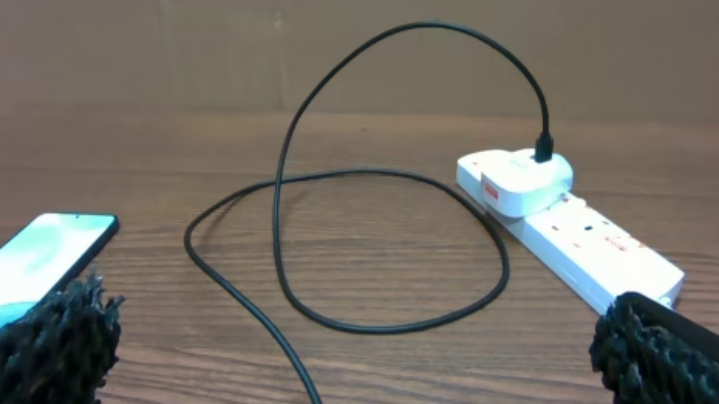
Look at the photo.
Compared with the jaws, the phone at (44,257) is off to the left.
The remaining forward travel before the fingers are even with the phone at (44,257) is 23.3 cm.
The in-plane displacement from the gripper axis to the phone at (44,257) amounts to 24.9 cm to the left and 17.3 cm down.
